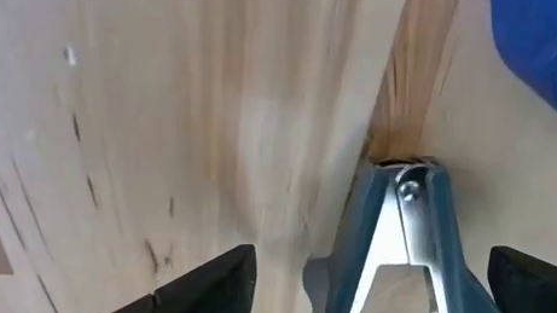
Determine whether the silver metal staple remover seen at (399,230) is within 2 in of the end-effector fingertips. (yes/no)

Yes

